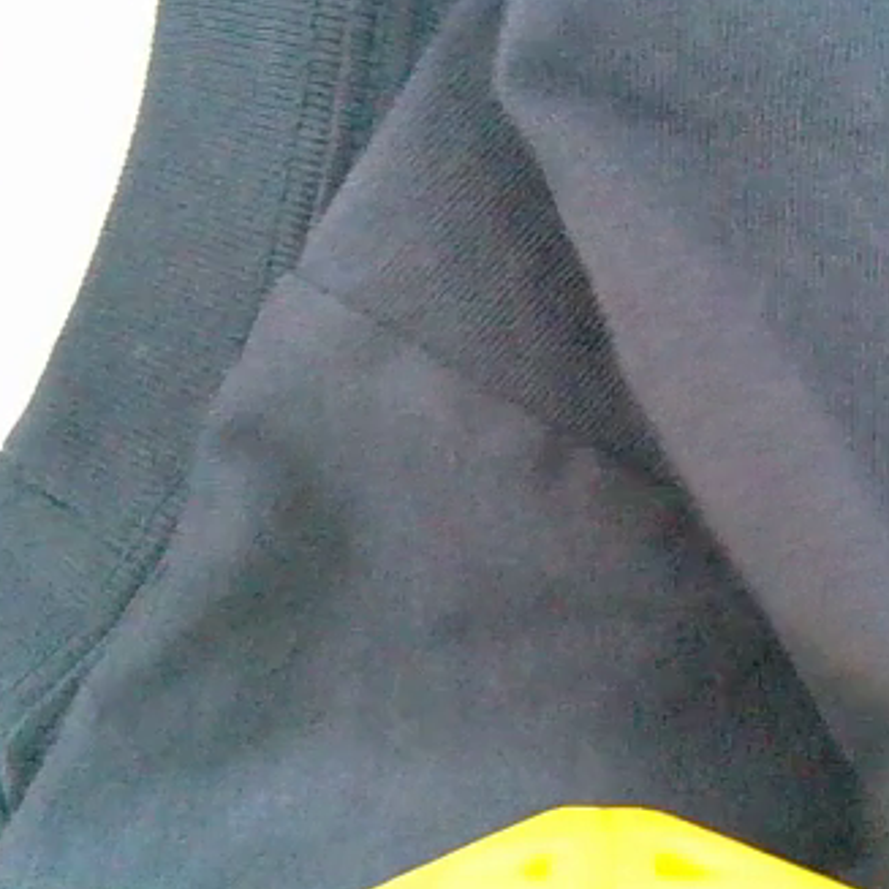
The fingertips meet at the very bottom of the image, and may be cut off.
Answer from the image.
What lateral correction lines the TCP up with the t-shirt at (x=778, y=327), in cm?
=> 1.9 cm to the right
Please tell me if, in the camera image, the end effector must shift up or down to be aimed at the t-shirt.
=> up
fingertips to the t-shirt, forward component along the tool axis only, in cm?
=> 4.0 cm
